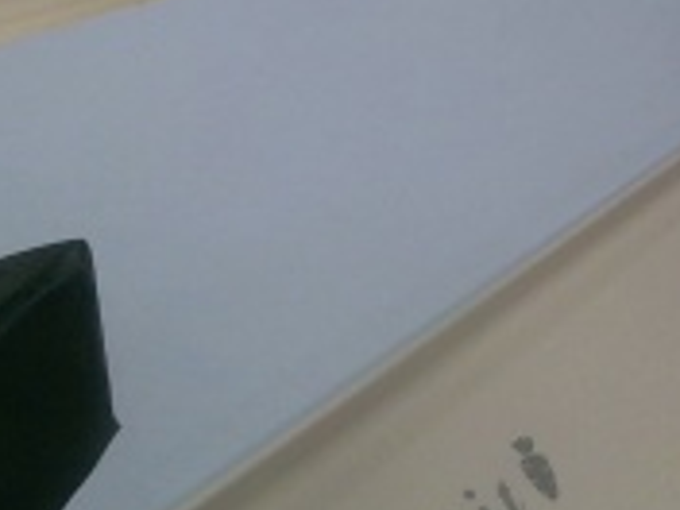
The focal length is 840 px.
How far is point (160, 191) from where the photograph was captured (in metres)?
0.312

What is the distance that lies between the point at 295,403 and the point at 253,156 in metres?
0.117

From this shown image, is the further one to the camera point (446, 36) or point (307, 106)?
point (446, 36)

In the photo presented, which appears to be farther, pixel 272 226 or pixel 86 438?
pixel 272 226

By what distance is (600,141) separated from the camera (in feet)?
1.161

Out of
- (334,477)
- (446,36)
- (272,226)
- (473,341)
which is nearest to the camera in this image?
(334,477)

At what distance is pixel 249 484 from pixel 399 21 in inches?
10.66

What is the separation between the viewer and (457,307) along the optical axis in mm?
280

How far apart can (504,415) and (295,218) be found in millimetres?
107

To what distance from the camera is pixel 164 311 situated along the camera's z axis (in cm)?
27.2

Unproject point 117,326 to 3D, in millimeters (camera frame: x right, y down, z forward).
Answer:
(-67, 21, 266)

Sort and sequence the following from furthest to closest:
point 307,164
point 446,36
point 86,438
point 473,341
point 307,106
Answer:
point 446,36 → point 307,106 → point 307,164 → point 473,341 → point 86,438

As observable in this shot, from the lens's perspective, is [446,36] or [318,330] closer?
[318,330]

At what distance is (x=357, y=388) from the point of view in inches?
9.44

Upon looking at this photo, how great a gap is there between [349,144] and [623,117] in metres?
0.129

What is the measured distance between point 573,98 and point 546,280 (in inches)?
5.03

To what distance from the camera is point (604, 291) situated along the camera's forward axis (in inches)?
11.19

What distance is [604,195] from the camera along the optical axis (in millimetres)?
328

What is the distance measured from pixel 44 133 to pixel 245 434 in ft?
0.522

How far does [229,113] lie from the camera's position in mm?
349

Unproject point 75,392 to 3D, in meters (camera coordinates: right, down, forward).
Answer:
(-0.027, 0.014, 0.090)

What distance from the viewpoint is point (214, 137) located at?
1.106ft

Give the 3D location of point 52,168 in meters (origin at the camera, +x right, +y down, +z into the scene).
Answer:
(-0.104, -0.032, 0.318)
